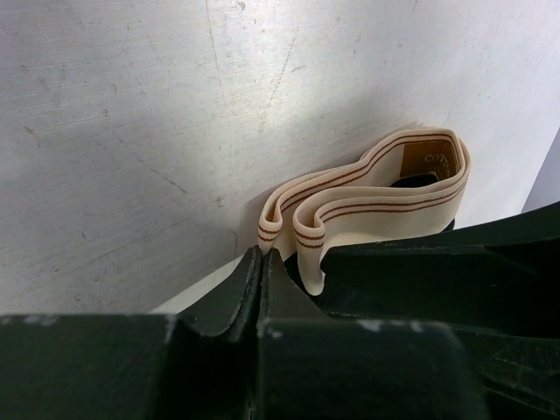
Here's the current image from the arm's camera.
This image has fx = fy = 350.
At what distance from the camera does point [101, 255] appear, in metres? 0.110
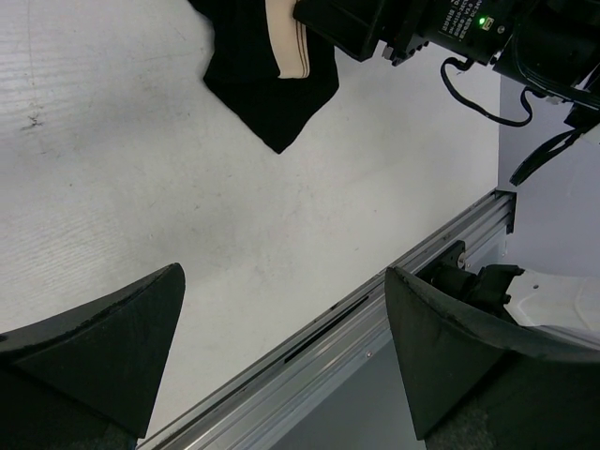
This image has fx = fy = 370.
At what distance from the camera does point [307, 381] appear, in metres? 0.475
